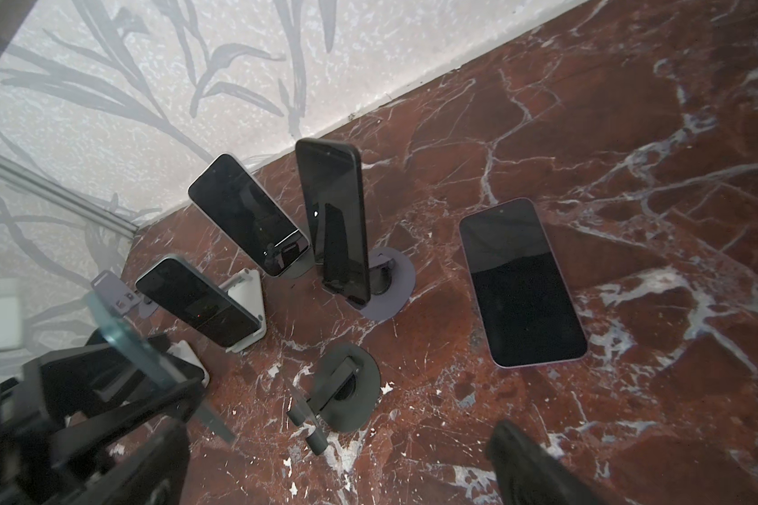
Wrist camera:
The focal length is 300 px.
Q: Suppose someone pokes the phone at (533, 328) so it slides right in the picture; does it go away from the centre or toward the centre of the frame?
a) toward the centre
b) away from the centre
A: b
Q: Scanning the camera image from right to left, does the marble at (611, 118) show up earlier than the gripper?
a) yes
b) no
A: a
